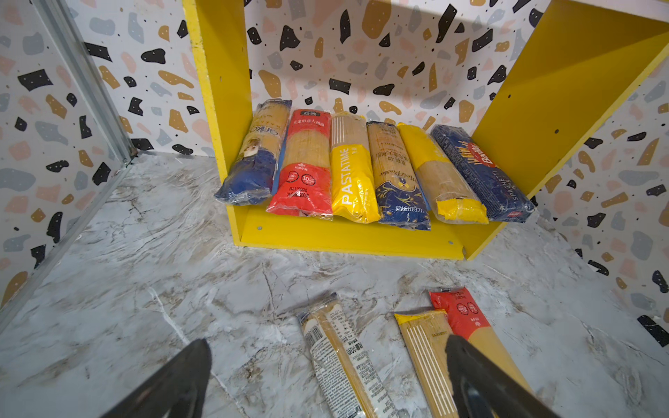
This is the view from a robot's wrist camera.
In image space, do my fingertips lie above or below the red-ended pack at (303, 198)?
below
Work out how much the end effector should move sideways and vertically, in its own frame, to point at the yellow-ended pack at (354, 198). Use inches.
right 1.5 and down 1.4
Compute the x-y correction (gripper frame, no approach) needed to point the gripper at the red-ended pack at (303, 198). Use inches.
left 1.3 and down 1.1
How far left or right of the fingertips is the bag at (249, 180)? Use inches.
left 4.0
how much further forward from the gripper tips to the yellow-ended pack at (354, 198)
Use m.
0.249
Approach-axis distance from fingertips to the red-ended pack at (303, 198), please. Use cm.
23.4
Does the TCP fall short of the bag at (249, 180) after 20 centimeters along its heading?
yes
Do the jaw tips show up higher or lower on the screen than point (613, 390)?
higher
